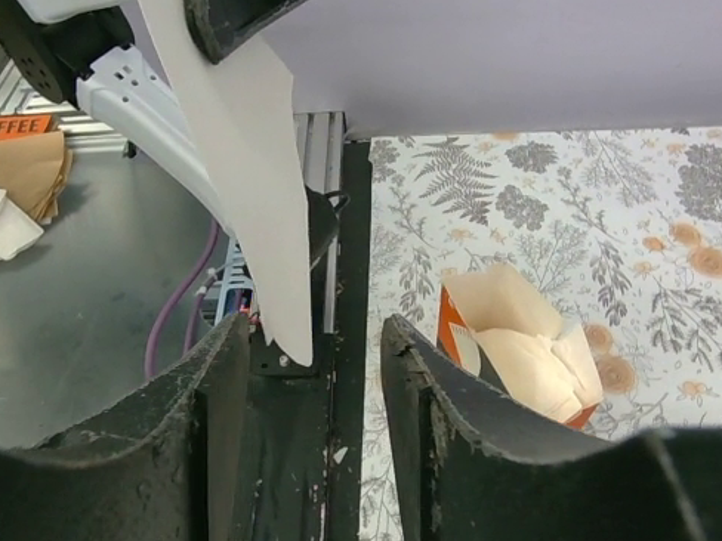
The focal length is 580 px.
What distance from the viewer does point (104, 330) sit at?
0.613 metres

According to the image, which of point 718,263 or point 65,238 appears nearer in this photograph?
point 718,263

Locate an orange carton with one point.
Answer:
(517,346)

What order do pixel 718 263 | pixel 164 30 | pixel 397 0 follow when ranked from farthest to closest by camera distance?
pixel 397 0
pixel 718 263
pixel 164 30

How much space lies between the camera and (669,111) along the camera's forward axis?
81.4cm

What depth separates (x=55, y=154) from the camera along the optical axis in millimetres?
726

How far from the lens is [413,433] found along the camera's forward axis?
3.88 inches

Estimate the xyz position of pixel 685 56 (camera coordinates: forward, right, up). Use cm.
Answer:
(74.7, 40.8, 27.0)

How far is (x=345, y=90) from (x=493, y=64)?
0.646 feet

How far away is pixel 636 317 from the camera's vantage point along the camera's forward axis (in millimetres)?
594

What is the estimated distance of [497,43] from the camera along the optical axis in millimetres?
734

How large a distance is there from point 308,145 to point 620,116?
0.433 m

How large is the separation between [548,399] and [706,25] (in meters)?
0.554

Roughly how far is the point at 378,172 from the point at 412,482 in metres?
0.658

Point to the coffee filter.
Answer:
(243, 169)

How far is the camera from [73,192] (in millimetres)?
745

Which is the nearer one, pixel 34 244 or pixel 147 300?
pixel 147 300

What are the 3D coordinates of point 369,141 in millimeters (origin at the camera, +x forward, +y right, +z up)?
(778, 10, 174)

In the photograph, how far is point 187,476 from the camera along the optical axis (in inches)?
3.07
